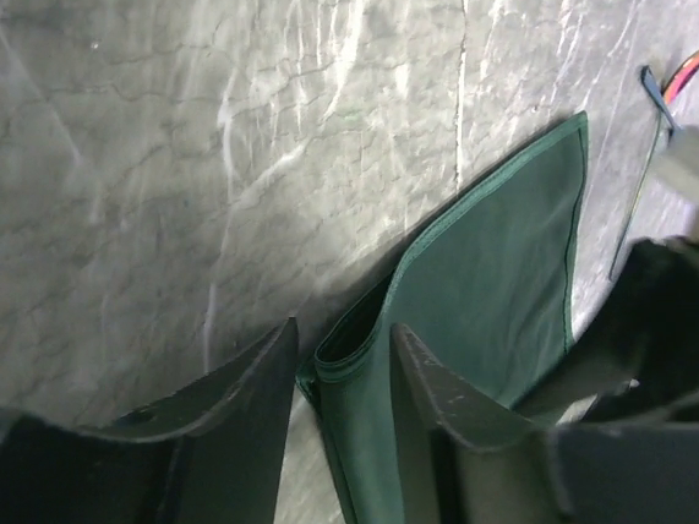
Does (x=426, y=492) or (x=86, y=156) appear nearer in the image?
(x=426, y=492)

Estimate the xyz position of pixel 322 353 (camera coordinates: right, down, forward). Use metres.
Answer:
(-0.009, 0.032, 0.167)

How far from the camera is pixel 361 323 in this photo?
0.593 ft

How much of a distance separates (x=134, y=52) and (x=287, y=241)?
0.064 m

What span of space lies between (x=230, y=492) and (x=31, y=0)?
93mm

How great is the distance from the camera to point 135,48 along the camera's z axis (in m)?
0.103

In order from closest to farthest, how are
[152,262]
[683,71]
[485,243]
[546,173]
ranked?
[152,262]
[485,243]
[546,173]
[683,71]

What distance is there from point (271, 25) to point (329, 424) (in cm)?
13.0

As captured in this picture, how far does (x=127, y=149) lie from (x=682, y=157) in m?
0.191

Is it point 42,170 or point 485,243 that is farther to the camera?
point 485,243

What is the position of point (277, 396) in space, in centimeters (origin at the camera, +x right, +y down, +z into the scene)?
(-1.7, 3.2, 11.4)

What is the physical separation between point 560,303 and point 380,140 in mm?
235

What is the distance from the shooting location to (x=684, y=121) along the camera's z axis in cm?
50.3

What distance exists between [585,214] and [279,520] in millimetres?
292

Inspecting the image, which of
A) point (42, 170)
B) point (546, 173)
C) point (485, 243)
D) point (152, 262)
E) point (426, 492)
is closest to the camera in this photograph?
point (426, 492)

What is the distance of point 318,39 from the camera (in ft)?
0.446

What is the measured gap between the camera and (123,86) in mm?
103

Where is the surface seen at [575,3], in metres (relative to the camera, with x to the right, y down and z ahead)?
(0.116, -0.133, 0.245)

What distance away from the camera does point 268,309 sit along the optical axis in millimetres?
149

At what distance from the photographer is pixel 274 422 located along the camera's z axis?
0.364 ft

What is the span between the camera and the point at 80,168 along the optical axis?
0.101 meters

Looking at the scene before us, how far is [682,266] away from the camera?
0.209m

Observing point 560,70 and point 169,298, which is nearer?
point 169,298
